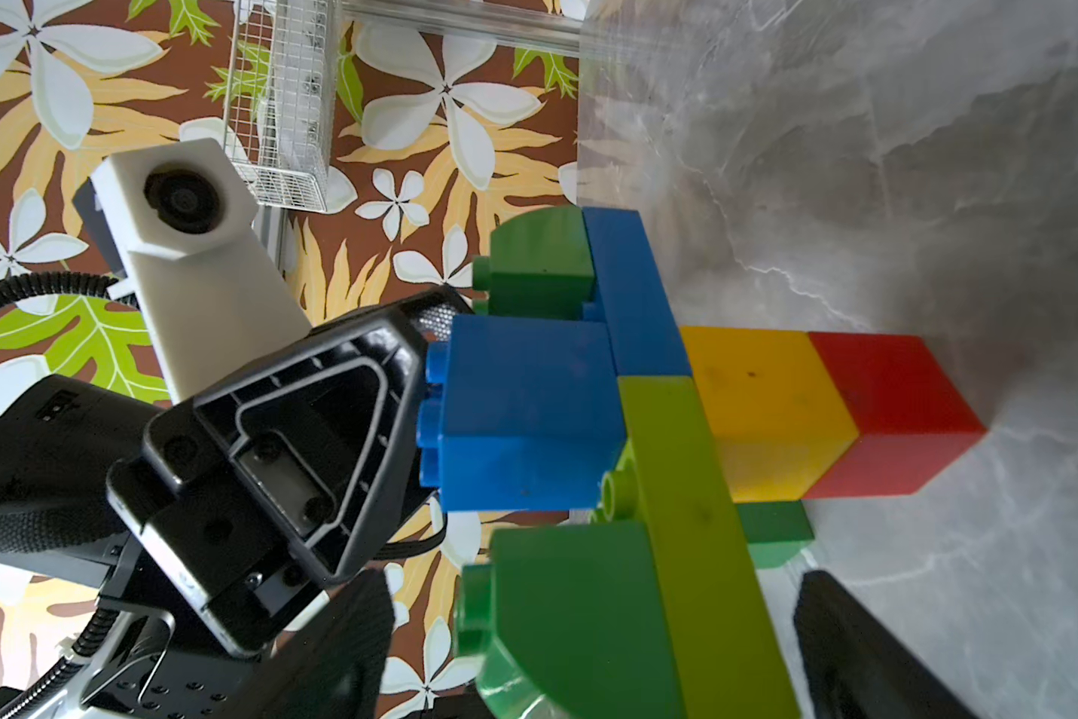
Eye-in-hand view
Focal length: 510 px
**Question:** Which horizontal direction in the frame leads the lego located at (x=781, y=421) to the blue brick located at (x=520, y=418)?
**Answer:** left

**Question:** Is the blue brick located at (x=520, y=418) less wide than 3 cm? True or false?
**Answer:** false

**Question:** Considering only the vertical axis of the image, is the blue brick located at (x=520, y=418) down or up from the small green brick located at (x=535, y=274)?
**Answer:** down

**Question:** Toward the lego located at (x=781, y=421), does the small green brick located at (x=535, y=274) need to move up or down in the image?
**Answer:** down

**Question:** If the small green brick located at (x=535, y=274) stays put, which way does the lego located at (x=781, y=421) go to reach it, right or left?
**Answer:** left

